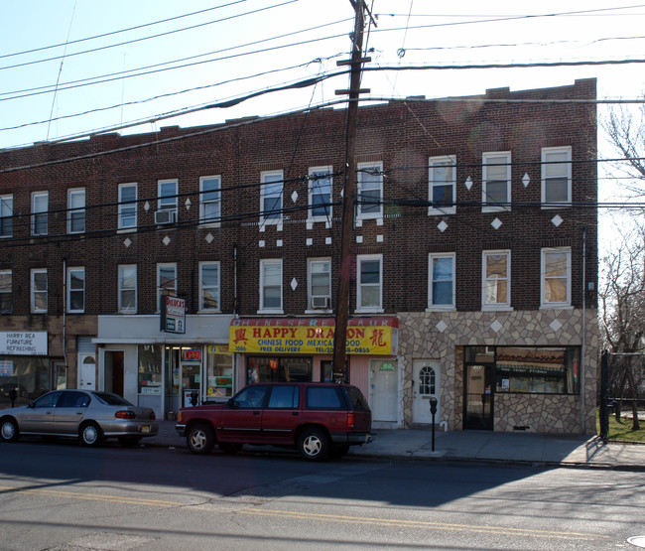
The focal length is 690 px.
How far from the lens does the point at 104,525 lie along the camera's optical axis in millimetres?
8562

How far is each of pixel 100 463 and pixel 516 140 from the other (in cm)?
1445

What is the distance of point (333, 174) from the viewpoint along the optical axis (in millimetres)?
20609

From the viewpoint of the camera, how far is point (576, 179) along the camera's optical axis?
1892 centimetres

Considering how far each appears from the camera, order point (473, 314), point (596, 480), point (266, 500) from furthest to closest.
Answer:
point (473, 314)
point (596, 480)
point (266, 500)

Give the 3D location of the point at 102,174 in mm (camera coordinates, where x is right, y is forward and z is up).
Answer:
(-8370, 26234, 3854)

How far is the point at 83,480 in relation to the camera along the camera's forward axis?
1184 centimetres

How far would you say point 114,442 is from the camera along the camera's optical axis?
756 inches

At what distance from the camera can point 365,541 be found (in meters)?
7.74

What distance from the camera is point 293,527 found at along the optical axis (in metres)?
8.47

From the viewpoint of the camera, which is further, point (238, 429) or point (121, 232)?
point (121, 232)

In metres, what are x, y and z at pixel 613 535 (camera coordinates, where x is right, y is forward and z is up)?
(3.41, 8.06, -3.04)

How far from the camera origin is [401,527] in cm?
838

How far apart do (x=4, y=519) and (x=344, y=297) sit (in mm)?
9716

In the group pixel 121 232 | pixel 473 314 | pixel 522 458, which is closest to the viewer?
pixel 522 458

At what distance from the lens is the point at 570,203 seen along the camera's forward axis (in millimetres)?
19062

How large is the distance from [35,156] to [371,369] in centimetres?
1642

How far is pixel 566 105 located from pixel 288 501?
48.8ft

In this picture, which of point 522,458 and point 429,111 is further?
point 429,111

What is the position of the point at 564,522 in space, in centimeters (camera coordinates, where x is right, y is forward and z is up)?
(307, 874, -314)

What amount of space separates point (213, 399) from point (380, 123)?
10981mm

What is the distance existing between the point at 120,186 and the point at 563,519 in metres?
21.2

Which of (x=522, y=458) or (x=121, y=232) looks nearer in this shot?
(x=522, y=458)
